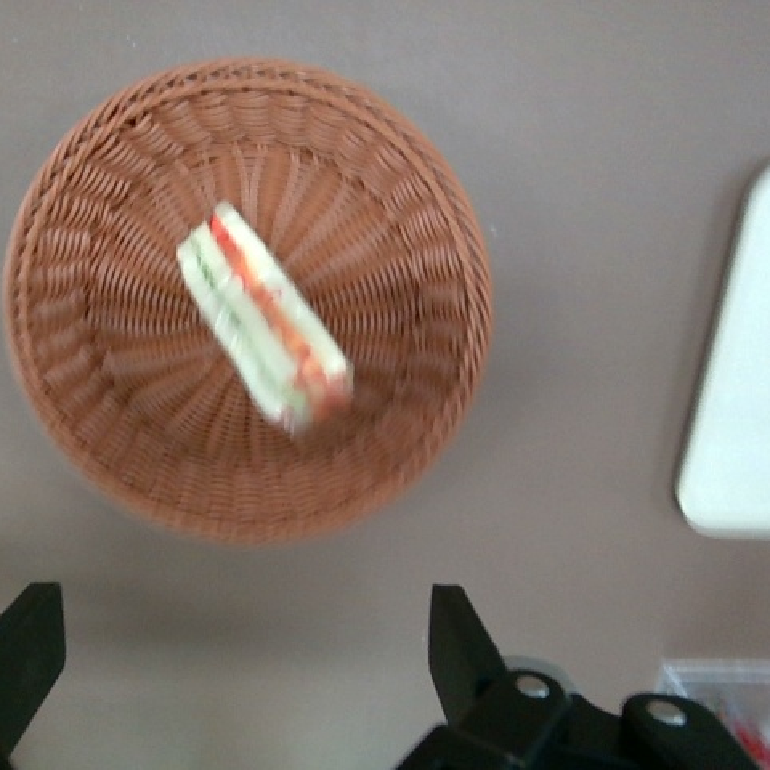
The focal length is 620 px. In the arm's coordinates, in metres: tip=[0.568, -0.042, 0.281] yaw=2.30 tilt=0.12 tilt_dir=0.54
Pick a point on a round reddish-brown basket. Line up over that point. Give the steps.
Round reddish-brown basket: at (348, 193)
Where the gripper would land: (278, 412)
Offset right in the picture ≈ 0.041 m
Offset up in the picture ≈ 0.106 m
Picture right, in the arm's axes = (cos(yaw), sin(yaw)) = (cos(2.30), sin(2.30)) = (-0.666, 0.746)
Picture up, in the arm's axes = (-sin(yaw), cos(yaw)) = (-0.746, -0.666)
Move = offset right × picture right + offset up × picture up = 0.041 × (-0.666, 0.746) + 0.106 × (-0.746, -0.666) = (-0.106, -0.040) m
Goal = tip + move = (0.568, -0.042) + (-0.106, -0.040) = (0.462, -0.082) m
Distance to move = √((-0.106)² + (-0.040)²) = 0.113 m
Lined up before the move (within 0.02 m)? 0.113 ≥ 0.02, so no
